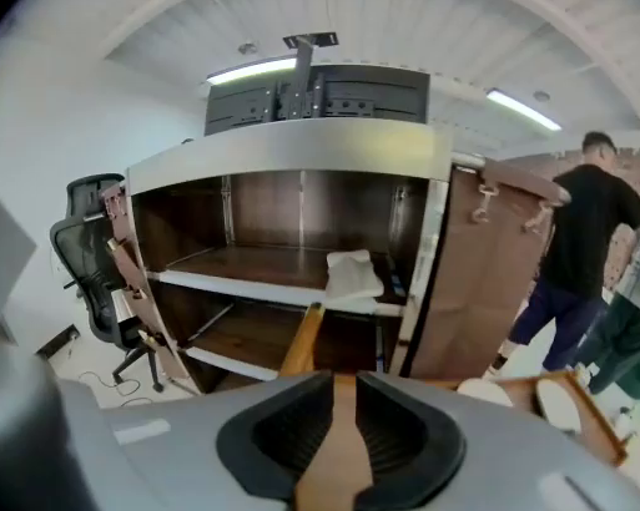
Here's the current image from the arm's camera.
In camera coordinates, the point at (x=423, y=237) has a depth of 26.9 cm.
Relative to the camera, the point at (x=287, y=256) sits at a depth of 63.5 cm.
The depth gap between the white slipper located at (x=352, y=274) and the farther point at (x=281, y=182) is 37.8 cm.
